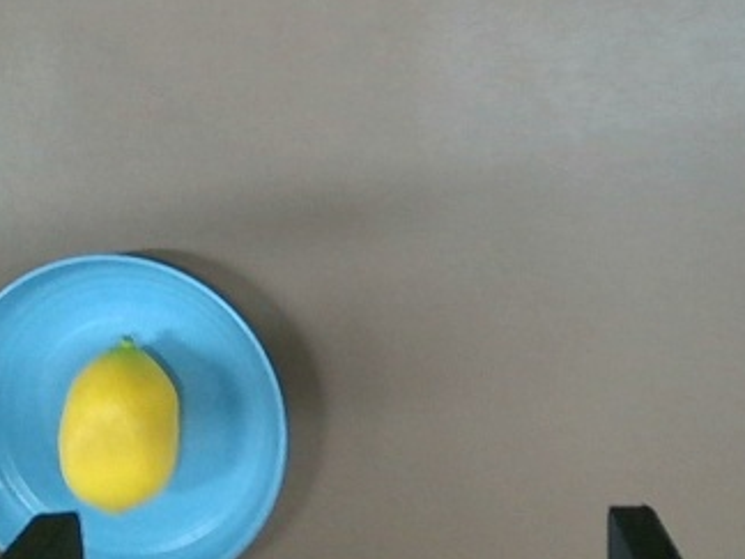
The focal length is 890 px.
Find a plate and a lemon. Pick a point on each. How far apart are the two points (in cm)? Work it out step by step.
Plate: pixel (8, 380), depth: about 52.0 cm
Lemon: pixel (118, 426), depth: about 46.1 cm
Offset across the image: about 8.5 cm
Depth offset = 52.0 - 46.1 = 5.9 cm
Straight-line distance = sqrt(offset across the image^2 + depth offset^2) = sqrt(8.5^2 + 5.9^2) = 10.3 cm
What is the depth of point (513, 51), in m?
0.494
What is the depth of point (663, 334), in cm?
49.8
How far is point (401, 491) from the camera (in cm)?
51.8
